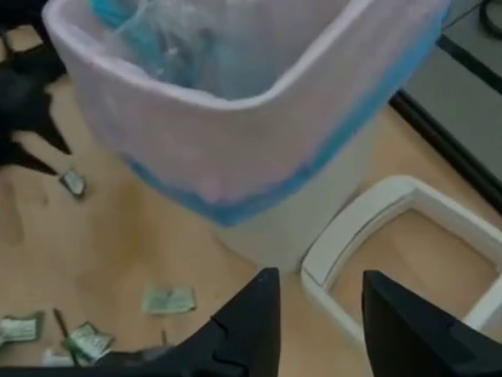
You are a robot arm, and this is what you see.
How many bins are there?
Just one.
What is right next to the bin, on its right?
A white frame with a rounded corner lies next to the bin.
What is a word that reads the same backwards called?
It is called a palindrome.
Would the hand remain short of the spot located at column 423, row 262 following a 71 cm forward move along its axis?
No.
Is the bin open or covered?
The bin is open at the top.
